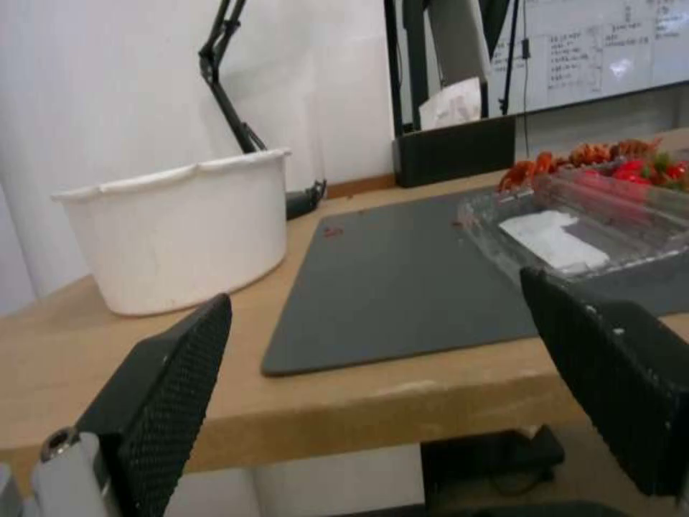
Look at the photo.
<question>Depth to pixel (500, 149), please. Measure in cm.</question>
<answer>67.7 cm, roughly.</answer>
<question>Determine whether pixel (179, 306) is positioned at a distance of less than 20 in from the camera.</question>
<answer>Yes.</answer>
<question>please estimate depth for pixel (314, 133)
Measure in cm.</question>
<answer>The camera is 76.6 cm from pixel (314, 133).</answer>
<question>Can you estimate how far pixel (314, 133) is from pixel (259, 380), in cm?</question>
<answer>I'd say 62.8 cm.</answer>
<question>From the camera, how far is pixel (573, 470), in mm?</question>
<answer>It's roughly 1041 mm from the lens.</answer>
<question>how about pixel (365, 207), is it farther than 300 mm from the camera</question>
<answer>Yes.</answer>
